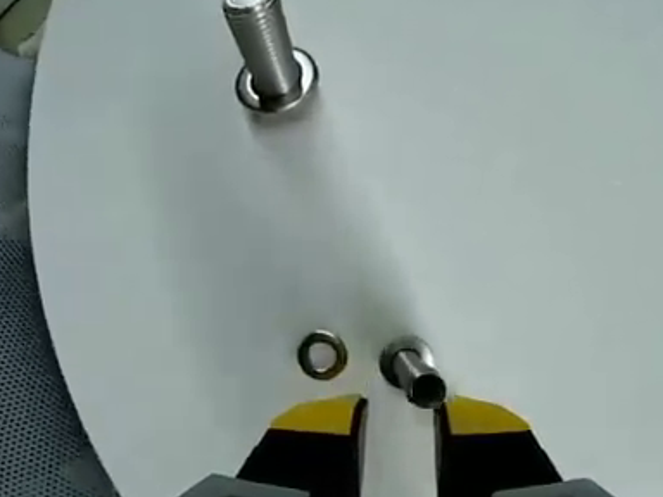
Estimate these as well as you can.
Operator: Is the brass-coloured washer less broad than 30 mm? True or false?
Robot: True.
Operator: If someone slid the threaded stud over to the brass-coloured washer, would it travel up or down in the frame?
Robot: Down.
